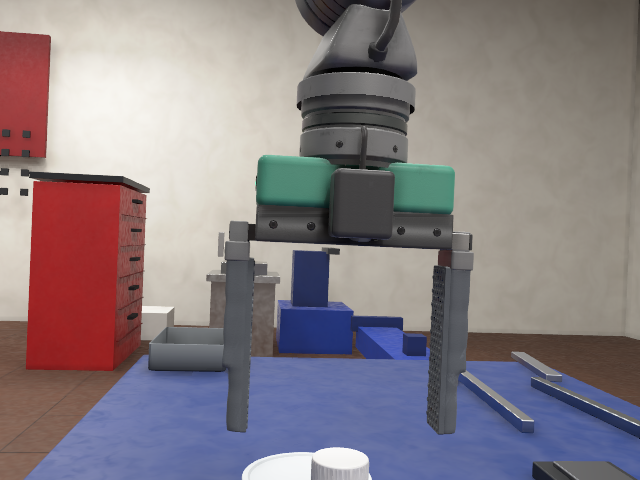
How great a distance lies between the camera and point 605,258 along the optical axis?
25.028ft

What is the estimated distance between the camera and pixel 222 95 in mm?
7097

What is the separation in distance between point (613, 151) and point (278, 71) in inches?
174.00

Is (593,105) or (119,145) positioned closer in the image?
(119,145)

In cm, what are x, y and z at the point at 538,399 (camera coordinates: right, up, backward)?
(36.2, -26.4, -97.8)

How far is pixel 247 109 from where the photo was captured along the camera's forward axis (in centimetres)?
712.9

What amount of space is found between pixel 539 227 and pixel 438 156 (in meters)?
1.595

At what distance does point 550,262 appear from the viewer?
297.21 inches

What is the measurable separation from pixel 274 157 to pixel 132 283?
5162 millimetres

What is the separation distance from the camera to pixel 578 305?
24.909 ft

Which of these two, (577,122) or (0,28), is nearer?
(0,28)

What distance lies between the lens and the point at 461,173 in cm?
741.8

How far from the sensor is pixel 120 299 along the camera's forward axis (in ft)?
15.617

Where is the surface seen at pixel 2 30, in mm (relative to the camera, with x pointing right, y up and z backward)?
(-3673, 2424, -6825)

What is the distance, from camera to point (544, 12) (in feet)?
24.685

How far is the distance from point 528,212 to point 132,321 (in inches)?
196.67

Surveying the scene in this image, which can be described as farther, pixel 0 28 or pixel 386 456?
pixel 0 28

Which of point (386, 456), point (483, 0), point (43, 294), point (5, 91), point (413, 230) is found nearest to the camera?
point (413, 230)

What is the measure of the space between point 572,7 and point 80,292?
6809 mm

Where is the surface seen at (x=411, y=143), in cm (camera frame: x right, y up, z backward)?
(114.0, 120.2, -734.7)

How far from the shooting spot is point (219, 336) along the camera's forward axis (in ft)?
4.173

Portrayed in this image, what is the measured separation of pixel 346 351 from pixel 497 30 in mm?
4586

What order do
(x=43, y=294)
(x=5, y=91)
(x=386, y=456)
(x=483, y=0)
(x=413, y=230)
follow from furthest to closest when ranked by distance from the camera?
(x=483, y=0), (x=5, y=91), (x=43, y=294), (x=386, y=456), (x=413, y=230)
